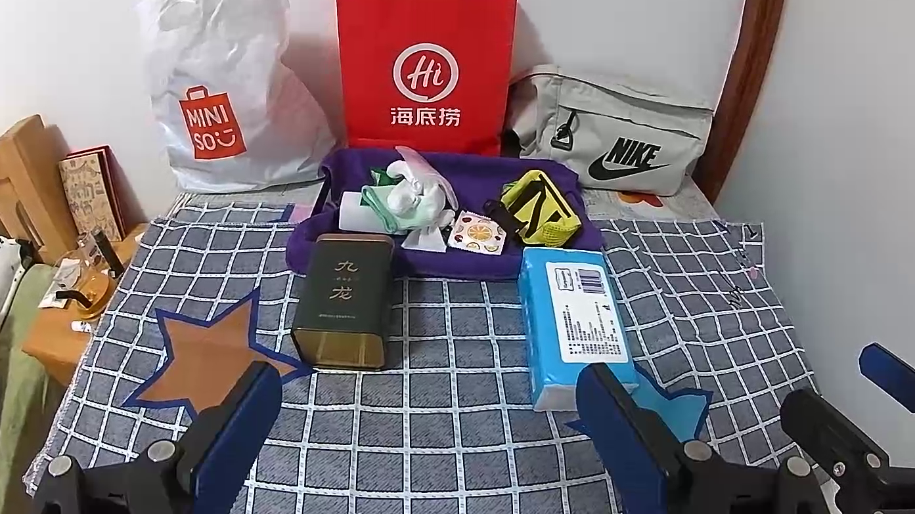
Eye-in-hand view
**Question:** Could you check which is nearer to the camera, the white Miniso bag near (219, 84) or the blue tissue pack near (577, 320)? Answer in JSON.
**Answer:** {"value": "blue tissue pack"}

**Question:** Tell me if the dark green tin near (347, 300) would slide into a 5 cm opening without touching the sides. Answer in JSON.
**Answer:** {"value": false}

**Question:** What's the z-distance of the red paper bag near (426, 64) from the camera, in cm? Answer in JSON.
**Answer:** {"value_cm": 48.3}

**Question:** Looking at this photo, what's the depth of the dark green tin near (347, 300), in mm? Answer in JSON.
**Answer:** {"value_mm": 340}

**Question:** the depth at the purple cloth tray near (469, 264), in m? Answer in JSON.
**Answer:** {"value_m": 0.425}

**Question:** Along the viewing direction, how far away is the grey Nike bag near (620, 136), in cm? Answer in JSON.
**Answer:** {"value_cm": 53.1}

